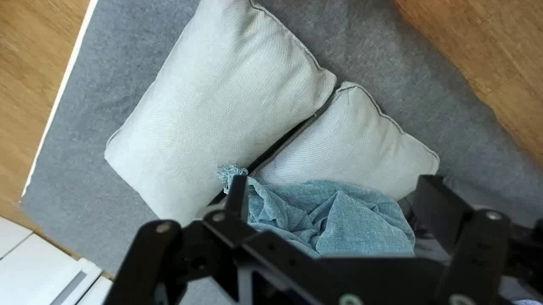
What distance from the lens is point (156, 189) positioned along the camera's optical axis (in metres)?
0.902

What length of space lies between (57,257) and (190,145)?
2.084 meters

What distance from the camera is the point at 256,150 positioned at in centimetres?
77.7

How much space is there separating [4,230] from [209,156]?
2.266 m

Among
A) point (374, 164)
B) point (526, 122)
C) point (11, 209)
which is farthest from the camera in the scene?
point (11, 209)

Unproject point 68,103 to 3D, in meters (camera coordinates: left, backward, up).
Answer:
(0.699, -1.067, 0.175)

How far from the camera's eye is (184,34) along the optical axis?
73.7 cm

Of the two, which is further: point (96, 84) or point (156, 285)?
point (96, 84)

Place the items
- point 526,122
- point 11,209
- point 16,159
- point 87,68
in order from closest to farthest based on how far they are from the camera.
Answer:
point 87,68
point 526,122
point 16,159
point 11,209

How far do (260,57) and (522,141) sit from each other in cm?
121.0

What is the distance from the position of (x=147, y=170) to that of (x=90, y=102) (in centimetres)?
37.2

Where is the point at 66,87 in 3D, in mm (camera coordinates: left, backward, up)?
(697, -1052, 225)

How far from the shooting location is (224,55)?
677 mm

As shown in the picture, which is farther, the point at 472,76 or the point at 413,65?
the point at 472,76

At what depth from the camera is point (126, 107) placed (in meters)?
1.027

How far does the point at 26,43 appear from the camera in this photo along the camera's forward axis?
1.508 meters

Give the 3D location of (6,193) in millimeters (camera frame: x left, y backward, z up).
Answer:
(1800, -2107, -266)

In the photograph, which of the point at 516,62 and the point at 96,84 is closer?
the point at 96,84

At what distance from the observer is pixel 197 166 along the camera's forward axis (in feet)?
2.668

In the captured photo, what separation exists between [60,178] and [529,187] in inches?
64.80

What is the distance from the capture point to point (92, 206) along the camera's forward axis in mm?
1265

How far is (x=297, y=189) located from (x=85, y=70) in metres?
0.778

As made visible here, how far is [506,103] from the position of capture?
3.985ft
